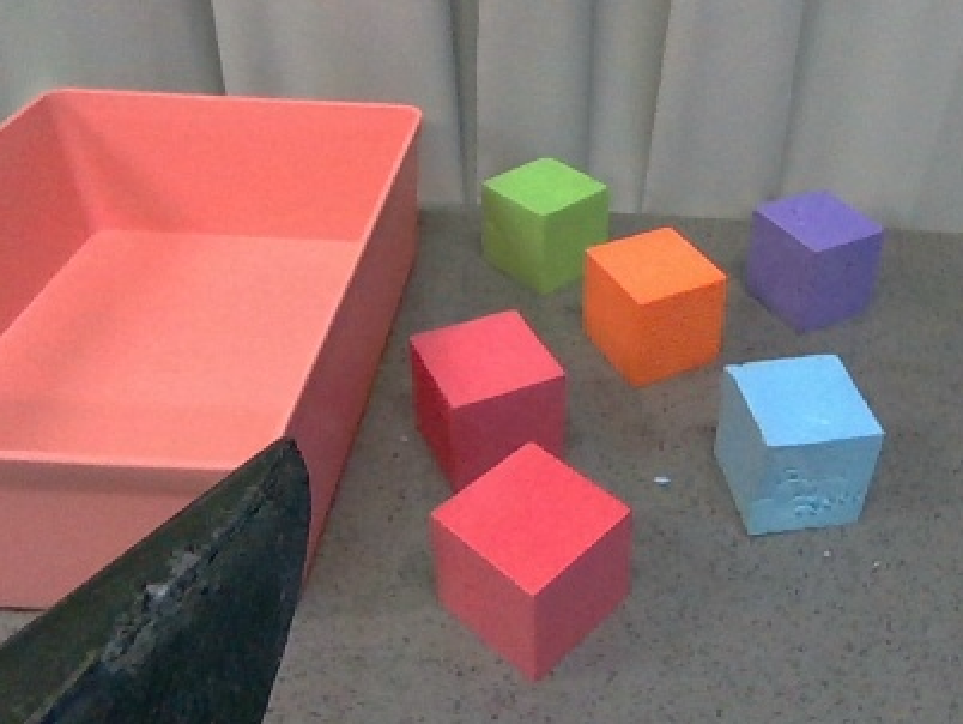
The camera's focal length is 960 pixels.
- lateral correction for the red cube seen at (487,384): left
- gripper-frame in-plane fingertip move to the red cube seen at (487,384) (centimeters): left: 7, down: 19
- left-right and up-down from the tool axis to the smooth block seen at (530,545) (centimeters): left: 4, down: 20
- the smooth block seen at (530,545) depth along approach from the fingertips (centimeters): 20
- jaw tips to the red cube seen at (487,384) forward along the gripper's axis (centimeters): 30
